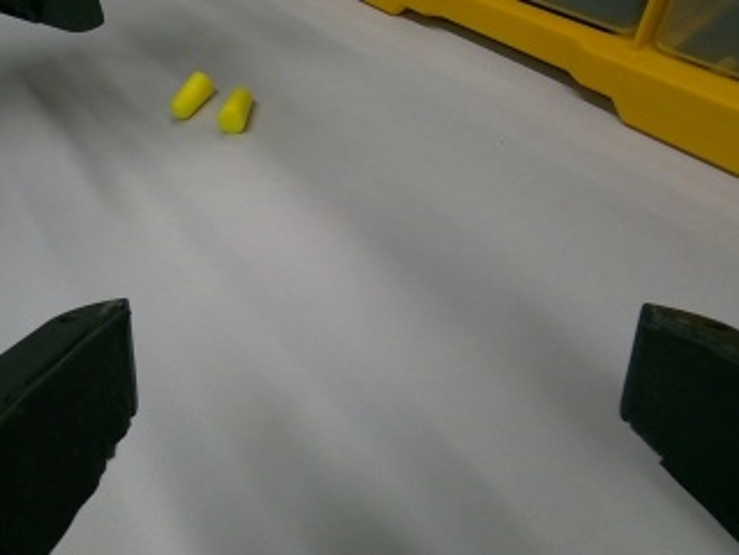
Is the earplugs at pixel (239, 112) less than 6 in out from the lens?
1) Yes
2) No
2
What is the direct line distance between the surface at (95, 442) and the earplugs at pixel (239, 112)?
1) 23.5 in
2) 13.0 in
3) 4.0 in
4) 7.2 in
4
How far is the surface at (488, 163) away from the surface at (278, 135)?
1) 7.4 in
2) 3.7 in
2
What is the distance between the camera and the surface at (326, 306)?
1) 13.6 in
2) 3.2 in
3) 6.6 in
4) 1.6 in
3
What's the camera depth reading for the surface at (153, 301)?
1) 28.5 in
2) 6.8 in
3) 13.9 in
2
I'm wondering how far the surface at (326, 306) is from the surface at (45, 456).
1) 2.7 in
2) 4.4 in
2
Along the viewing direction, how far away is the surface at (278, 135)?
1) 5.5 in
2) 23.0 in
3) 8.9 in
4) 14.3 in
3
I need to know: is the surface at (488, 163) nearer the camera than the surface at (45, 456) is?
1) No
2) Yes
1
